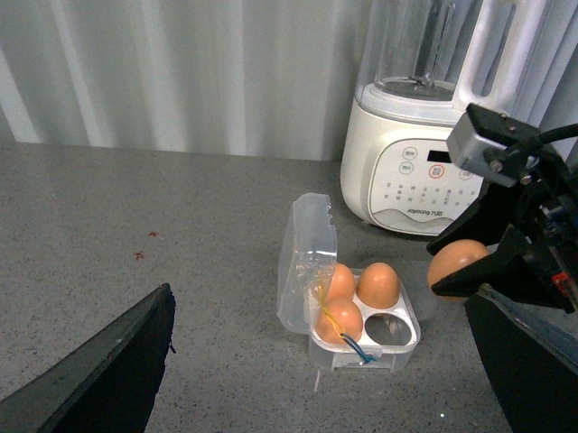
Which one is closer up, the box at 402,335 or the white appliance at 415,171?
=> the box
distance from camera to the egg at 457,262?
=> 25.8 cm
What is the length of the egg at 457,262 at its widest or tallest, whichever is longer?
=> 4.4 cm
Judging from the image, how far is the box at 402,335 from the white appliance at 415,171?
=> 20.7 cm
